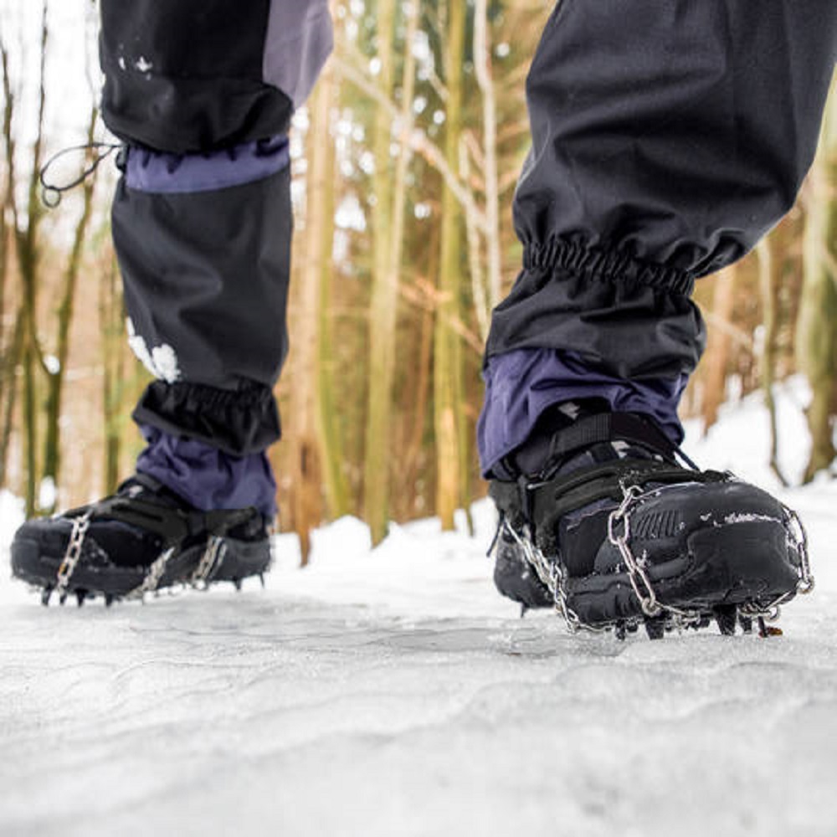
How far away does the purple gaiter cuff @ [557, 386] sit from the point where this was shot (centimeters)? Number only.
90.4
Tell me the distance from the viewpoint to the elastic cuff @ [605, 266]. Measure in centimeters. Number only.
89.5
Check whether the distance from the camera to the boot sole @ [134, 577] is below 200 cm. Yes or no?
Yes
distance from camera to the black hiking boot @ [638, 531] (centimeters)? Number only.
78.6
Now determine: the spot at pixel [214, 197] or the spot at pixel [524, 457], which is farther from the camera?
spot at pixel [214, 197]
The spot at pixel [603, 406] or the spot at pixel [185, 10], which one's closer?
spot at pixel [603, 406]
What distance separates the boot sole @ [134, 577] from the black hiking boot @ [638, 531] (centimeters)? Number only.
52.5
